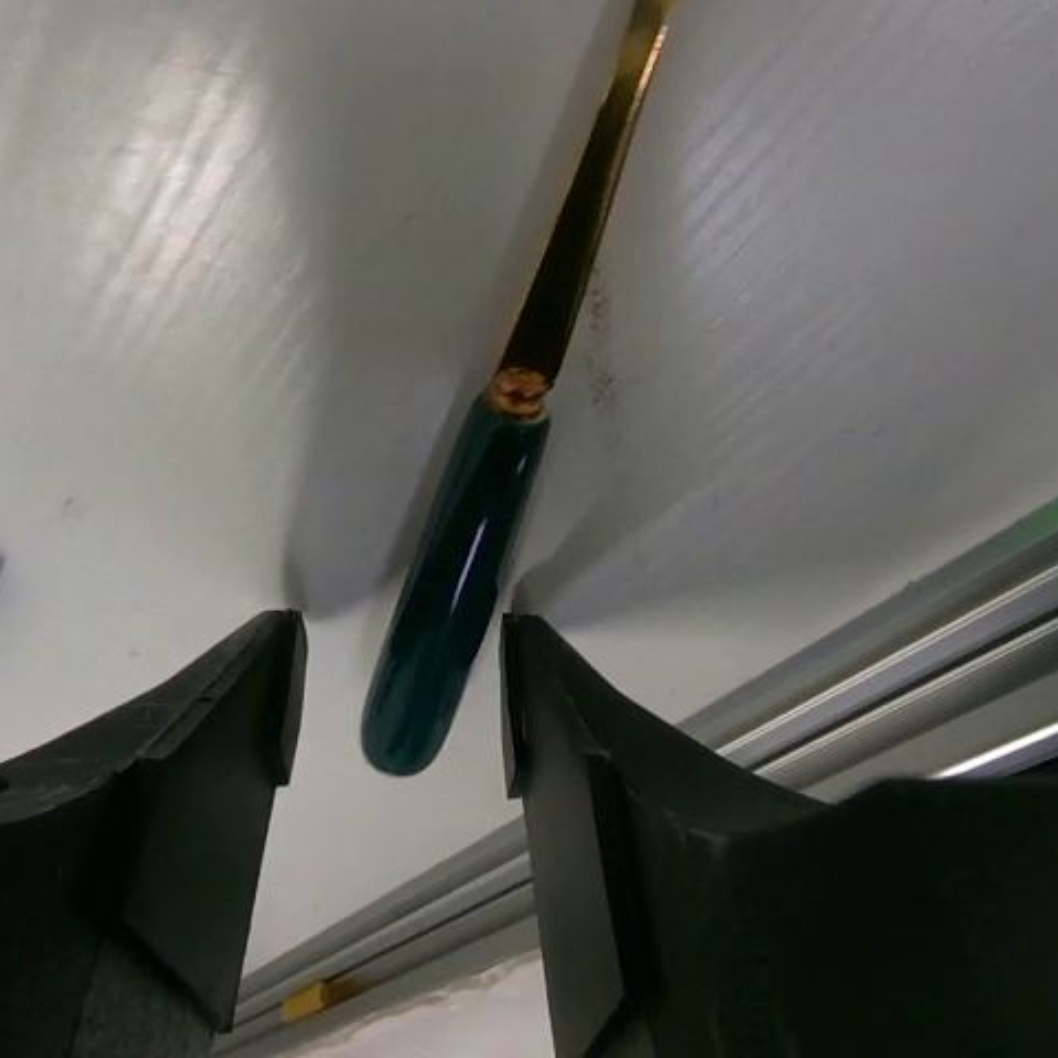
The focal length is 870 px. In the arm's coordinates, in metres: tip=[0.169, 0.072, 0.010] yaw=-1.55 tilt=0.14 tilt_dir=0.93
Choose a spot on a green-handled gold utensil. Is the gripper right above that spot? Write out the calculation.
Green-handled gold utensil: at (450, 594)
Where the gripper would land: (400, 633)
Offset right in the picture ≈ 0.009 m
Offset up in the picture ≈ 0.016 m
Picture right, in the arm's axes = (cos(yaw), sin(yaw)) = (cos(-1.55), sin(-1.55)) = (0.021, -1.000)
Picture up, in the arm's axes = (-sin(yaw), cos(yaw)) = (1.000, 0.021)
Move = offset right × picture right + offset up × picture up = 0.009 × (0.021, -1.000) + 0.016 × (1.000, 0.021) = (0.016, -0.009) m
Goal = tip + move = (0.169, 0.072) + (0.016, -0.009) = (0.185, 0.063) m
Length of the move = √(0.016² + (-0.009)²) = 0.018 m
Lined up (within 0.02 m)? 0.018 < 0.02, so yes
